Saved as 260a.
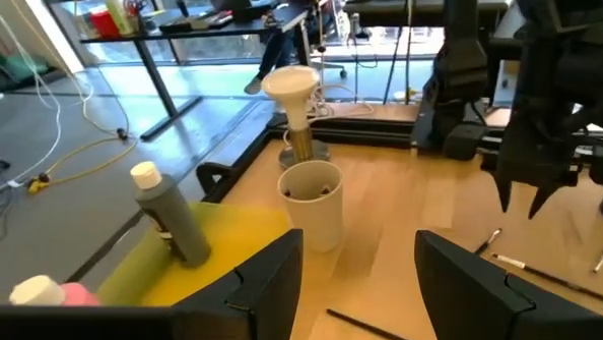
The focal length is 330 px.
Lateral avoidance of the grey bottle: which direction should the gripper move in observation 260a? right
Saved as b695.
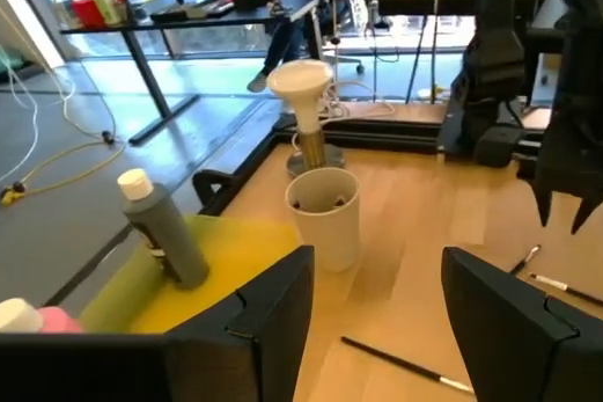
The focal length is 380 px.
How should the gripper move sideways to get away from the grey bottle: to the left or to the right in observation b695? right
